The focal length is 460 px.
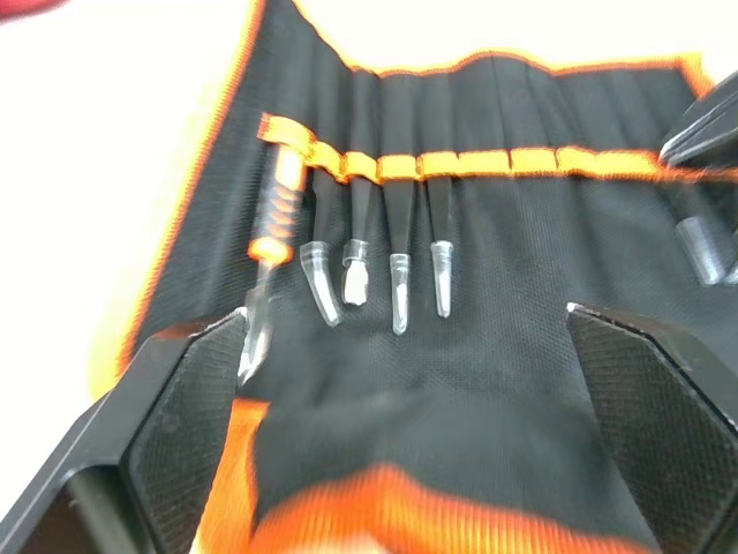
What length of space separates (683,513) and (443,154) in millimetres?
130

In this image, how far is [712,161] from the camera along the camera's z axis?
0.15 metres

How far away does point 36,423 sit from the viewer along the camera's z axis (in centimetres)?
12.1

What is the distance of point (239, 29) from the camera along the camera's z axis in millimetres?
152

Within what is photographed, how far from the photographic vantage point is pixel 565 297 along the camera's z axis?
0.13 metres

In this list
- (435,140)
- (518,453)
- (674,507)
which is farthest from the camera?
(435,140)

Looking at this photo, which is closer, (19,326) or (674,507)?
(674,507)

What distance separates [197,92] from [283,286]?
6.4cm

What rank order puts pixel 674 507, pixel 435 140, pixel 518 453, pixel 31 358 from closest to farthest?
pixel 674 507 → pixel 518 453 → pixel 31 358 → pixel 435 140

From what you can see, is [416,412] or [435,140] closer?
[416,412]

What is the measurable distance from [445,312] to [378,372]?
2.8 centimetres

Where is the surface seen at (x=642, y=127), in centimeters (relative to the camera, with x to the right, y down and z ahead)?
(10.6, -5.6, 17.2)

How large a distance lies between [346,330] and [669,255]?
0.334 feet

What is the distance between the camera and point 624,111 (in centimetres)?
17.9

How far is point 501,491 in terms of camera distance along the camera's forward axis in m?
0.10

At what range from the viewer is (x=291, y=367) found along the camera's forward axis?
126 millimetres

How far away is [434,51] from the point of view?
211 mm

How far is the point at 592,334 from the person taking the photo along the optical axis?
0.299 feet

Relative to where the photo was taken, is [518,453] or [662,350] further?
[518,453]

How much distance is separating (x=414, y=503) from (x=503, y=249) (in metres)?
0.08

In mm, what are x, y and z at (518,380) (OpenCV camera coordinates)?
(40, 28, 120)

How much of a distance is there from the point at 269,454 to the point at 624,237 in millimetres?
124

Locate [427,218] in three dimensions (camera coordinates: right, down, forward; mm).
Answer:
(20, -19, 155)
